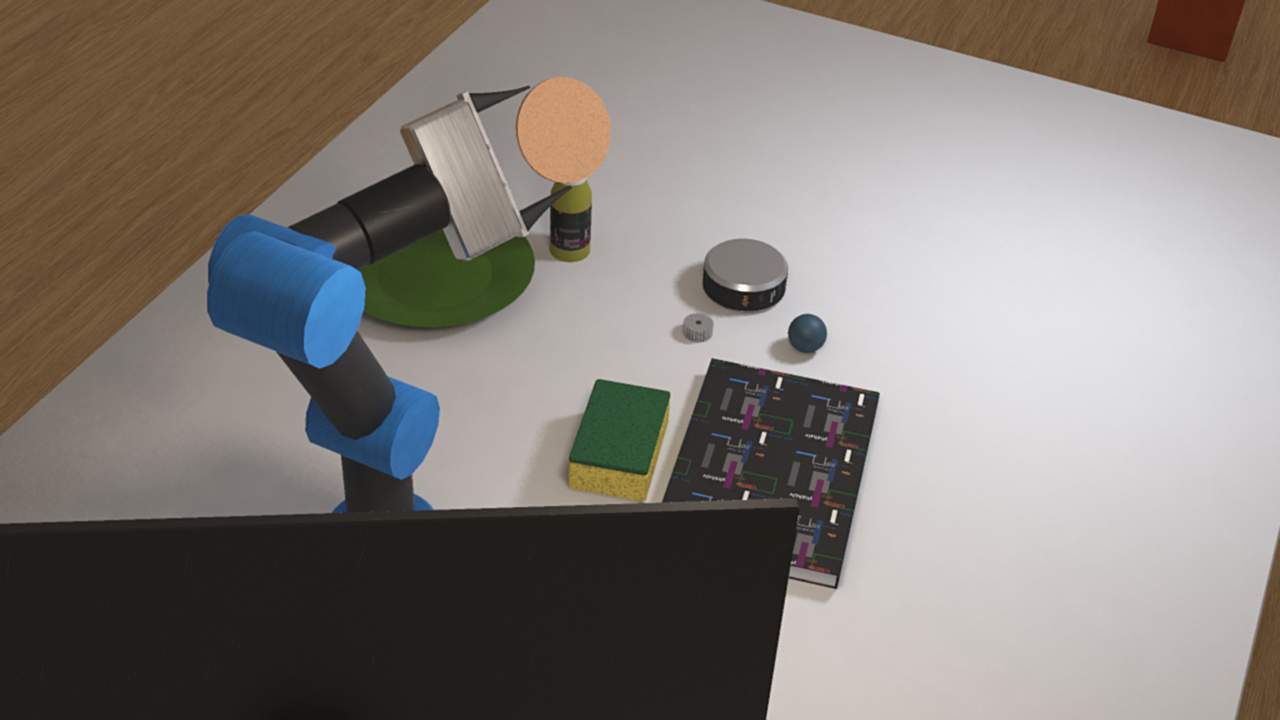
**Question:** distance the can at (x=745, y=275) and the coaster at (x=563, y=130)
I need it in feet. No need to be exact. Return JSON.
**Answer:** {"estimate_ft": 1}

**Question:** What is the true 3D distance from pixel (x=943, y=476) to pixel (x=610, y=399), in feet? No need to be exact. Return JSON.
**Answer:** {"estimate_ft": 1}

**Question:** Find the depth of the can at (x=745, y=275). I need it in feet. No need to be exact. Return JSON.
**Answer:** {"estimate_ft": 5}

